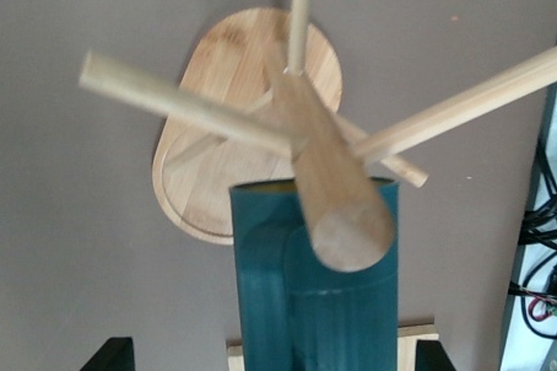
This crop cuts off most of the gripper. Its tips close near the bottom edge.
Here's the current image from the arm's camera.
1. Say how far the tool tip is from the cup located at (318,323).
Approx. 22mm
